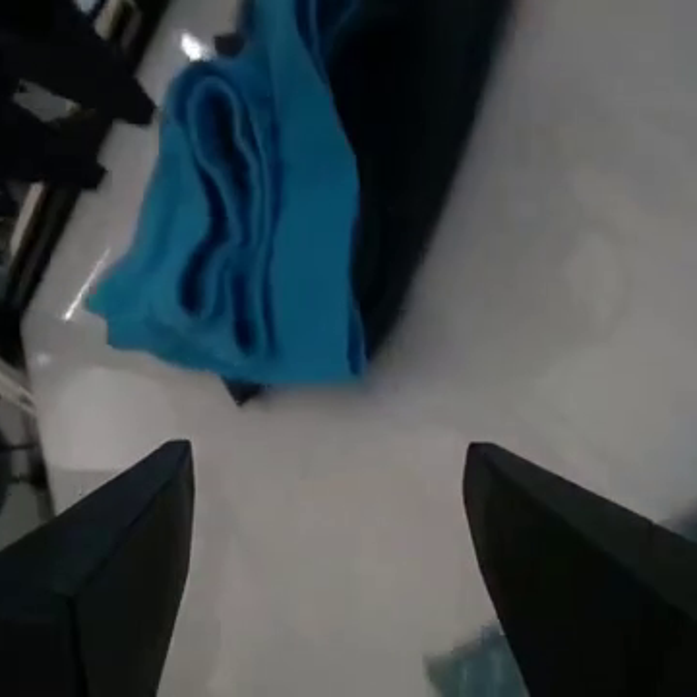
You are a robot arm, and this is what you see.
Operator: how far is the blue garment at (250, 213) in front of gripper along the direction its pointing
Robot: That'd be 17.6 cm.
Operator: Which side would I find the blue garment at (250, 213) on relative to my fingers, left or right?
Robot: The blue garment at (250, 213)? left.
